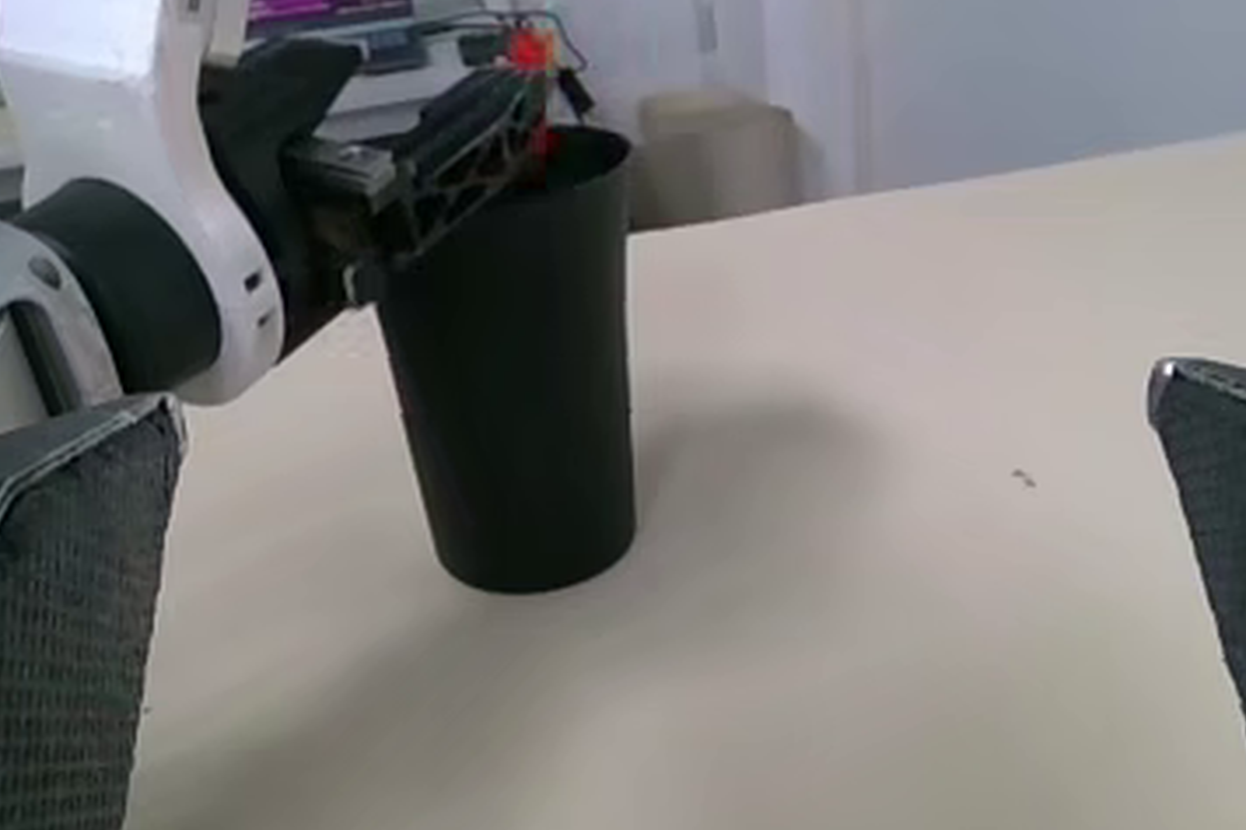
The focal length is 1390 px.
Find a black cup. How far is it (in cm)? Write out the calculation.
Location: (502, 330)
Opposite edges: (394, 365), (628, 360)
Span in the image = √((628 - 394)² + (365 - 360)²) = 234 px
Physical span ≈ 6.0 cm
Depth = focal length × physical span / span in the image = 1390 × 6.0 / 234 = 35.6 cm
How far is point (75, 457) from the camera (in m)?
0.08
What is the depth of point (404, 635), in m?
0.38
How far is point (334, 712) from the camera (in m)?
0.35
